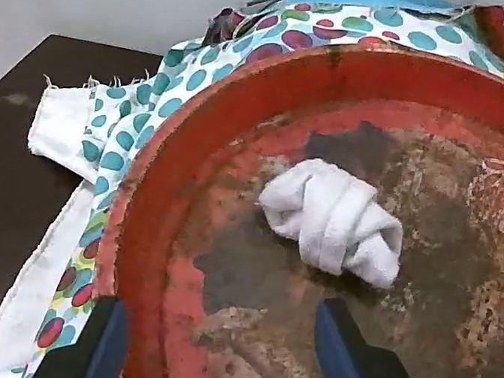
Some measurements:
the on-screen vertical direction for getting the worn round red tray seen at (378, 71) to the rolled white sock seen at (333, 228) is down
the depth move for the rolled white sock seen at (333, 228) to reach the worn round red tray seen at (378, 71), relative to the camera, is farther
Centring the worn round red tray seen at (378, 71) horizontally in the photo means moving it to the left.
